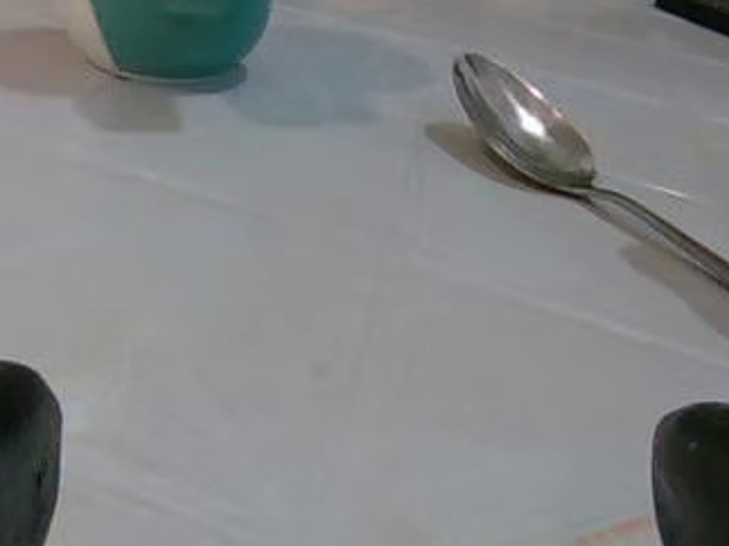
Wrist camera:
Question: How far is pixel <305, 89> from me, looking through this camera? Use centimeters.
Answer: 35.0

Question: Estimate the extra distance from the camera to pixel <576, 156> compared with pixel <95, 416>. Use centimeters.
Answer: 13.4

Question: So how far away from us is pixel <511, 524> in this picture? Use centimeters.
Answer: 16.0

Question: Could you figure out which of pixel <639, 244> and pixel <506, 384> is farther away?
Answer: pixel <639, 244>

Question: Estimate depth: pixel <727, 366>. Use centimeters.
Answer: 22.4

